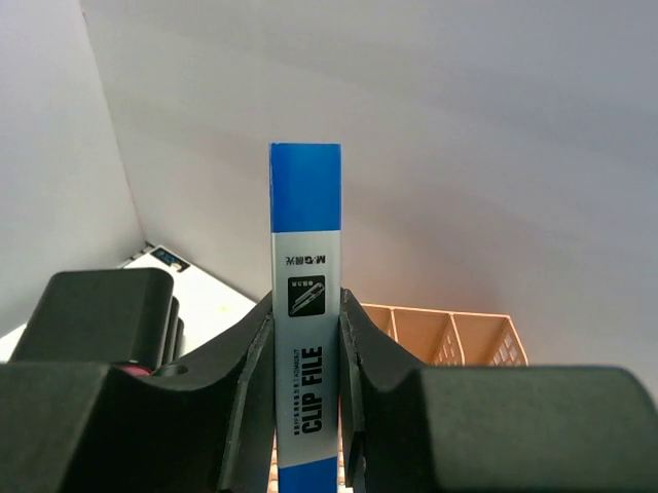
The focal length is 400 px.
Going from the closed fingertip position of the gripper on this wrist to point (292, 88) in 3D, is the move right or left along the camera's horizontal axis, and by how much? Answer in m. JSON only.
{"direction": "left", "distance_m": 0.046}

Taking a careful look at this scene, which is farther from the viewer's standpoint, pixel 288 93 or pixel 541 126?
pixel 288 93

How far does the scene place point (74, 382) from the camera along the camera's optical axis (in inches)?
1.30

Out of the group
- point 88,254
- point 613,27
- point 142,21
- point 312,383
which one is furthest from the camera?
point 88,254

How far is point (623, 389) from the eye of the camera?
33 mm

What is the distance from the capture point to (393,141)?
52.6 cm

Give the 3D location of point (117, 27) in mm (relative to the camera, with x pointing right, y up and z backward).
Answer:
(-362, 386, -681)

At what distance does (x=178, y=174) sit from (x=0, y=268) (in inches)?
14.94

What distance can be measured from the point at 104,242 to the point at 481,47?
885 millimetres

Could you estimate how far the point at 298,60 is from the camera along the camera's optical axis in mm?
536

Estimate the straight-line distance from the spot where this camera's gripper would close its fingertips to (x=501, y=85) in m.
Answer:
0.386

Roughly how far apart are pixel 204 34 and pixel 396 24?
1.012 feet

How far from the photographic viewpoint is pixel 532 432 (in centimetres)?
3.1

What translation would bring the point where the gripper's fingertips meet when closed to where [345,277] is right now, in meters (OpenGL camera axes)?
(0.036, -0.028, -0.564)

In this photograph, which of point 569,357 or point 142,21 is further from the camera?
point 142,21

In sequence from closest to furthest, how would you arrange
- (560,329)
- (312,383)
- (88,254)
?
(312,383) → (560,329) → (88,254)

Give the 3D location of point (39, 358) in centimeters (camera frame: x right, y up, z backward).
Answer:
(-39.2, -14.4, -53.8)

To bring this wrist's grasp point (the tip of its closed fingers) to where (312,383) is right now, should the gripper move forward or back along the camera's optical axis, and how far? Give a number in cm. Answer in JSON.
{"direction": "back", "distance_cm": 3.1}

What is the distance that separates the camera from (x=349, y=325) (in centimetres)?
10.8

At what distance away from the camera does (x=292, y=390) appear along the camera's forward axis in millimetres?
117

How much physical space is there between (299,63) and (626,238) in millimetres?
449

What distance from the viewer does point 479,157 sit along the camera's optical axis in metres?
0.477

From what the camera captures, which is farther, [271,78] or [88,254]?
[88,254]

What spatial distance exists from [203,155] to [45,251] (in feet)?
1.323

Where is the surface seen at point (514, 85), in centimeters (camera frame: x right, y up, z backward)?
(19.4, 17.5, -41.7)

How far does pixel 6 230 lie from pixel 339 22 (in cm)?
71.2

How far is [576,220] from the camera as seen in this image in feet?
1.492
